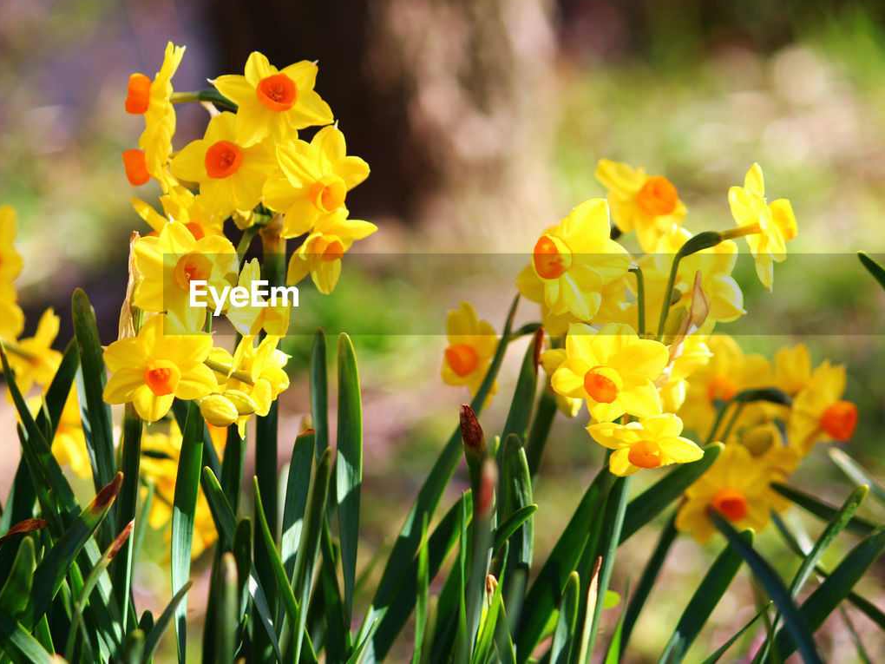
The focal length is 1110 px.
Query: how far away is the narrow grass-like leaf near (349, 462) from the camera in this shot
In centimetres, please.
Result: 33.8
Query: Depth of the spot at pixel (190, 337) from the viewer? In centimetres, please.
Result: 27.7
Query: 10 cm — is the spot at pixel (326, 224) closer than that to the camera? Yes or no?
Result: no
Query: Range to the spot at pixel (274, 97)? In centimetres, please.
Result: 29.1
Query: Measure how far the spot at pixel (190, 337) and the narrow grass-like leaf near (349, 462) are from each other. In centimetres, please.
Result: 8.4
